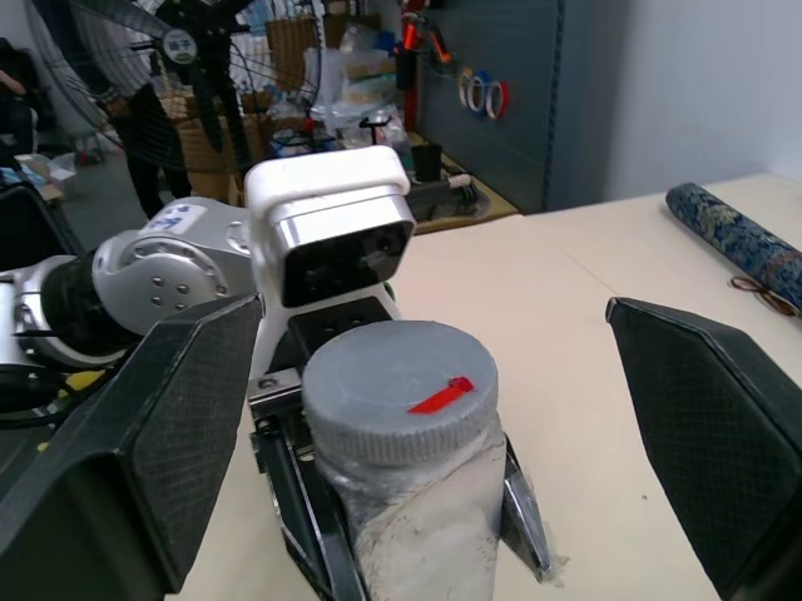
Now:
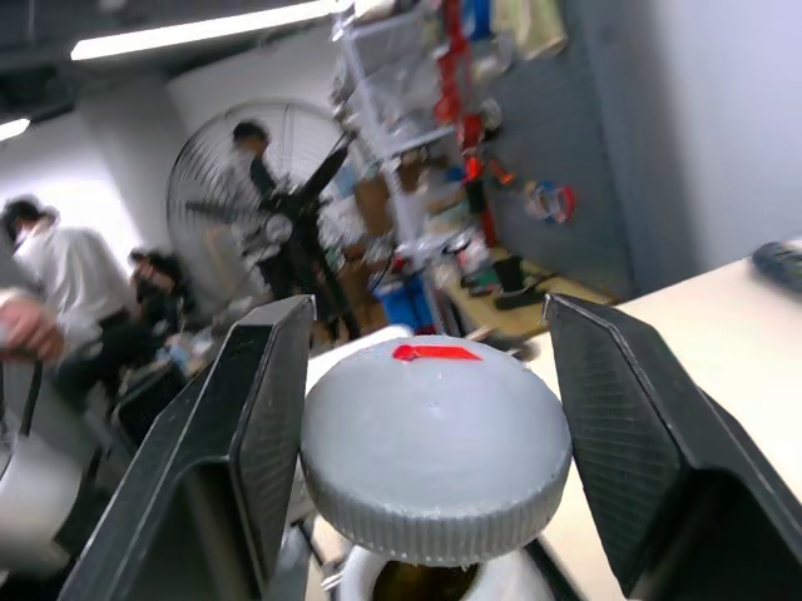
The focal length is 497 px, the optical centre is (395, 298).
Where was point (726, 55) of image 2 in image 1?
out of view
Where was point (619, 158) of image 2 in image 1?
[567, 63]
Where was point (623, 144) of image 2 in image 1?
[575, 49]
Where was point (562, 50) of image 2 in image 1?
out of view
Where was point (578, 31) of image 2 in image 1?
out of view
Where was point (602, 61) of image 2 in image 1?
out of view
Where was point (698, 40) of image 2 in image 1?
out of view
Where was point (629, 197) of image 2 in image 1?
[565, 108]
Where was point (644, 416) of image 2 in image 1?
on the gripper
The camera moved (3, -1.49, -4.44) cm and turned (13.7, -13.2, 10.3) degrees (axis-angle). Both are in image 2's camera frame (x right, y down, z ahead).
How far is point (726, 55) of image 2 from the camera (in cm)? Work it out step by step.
Match in image 1: out of view, so can't triangulate
Depth: about 80.3 cm
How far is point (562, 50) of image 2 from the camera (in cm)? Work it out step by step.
Match in image 1: out of view, so can't triangulate
Depth: about 93.8 cm
